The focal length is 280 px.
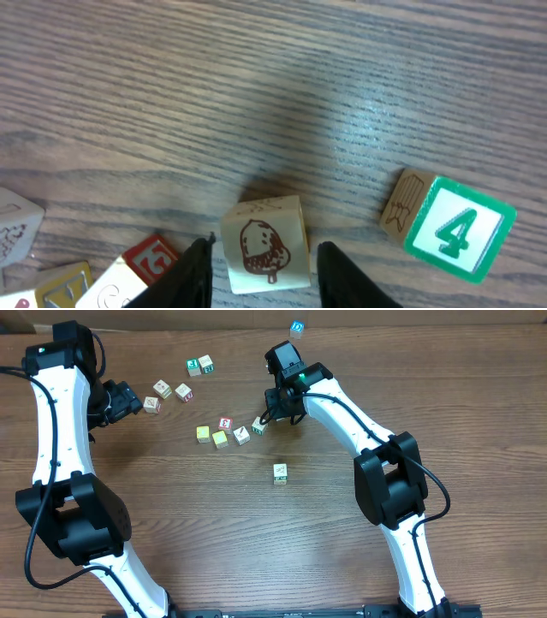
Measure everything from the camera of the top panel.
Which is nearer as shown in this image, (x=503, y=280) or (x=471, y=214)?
(x=471, y=214)

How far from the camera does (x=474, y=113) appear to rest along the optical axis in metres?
0.12

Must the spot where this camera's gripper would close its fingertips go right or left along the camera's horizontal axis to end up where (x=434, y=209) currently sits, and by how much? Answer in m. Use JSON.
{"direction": "right", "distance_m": 0.057}

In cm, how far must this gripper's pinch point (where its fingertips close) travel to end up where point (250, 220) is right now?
1.4

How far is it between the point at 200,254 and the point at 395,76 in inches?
4.28

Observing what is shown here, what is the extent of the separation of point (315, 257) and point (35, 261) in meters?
0.15

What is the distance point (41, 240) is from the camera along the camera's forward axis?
147 millimetres

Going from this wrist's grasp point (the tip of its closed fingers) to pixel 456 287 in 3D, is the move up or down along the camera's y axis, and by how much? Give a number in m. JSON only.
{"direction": "down", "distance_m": 0.026}

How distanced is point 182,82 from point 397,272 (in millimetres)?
136

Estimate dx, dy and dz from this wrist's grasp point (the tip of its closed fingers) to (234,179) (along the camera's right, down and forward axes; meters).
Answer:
(-0.018, -0.022, 0.039)

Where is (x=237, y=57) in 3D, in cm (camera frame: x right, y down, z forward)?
(-1.6, -4.6, 13.2)

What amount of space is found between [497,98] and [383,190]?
2.47 inches

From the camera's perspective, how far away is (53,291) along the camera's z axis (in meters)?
0.12

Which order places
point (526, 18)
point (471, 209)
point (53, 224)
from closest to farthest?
1. point (471, 209)
2. point (526, 18)
3. point (53, 224)

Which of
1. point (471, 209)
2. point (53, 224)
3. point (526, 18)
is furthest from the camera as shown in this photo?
point (53, 224)

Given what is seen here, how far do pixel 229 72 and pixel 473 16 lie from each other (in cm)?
11.0

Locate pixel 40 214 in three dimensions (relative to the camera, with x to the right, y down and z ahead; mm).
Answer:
(-121, 32, 144)

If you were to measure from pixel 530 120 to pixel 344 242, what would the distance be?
96 millimetres

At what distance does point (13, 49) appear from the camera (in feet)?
0.47

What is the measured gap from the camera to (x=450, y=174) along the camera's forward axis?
4.83 inches

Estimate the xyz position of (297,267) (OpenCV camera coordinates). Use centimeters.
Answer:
(0.9, 4.2, 10.0)

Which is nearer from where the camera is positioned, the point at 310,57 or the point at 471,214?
the point at 471,214

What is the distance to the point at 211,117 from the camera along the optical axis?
134 mm

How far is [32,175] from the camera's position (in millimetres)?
146

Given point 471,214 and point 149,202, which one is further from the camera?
point 149,202

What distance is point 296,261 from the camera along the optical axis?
3.95 inches

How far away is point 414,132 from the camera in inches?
4.88
